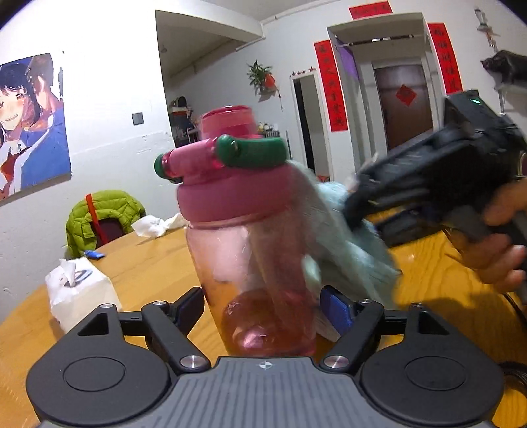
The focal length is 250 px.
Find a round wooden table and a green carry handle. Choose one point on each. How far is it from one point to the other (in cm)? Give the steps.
Round wooden table: at (148, 263), depth ≈ 52.7 cm
Green carry handle: at (254, 151), depth ≈ 9.9 cm
Offset across the image ≈ 28.9 cm
Depth offset = 52.7 - 9.9 = 42.8 cm
Straight-line distance = sqrt(offset across the image^2 + depth offset^2) = sqrt(28.9^2 + 42.8^2) = 51.6 cm
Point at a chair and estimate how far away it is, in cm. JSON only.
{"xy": [102, 214], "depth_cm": 143.3}
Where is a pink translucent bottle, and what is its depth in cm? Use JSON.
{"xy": [244, 270], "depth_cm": 11.6}
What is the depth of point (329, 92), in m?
3.096
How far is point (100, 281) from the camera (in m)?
0.286
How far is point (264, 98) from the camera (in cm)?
364.7
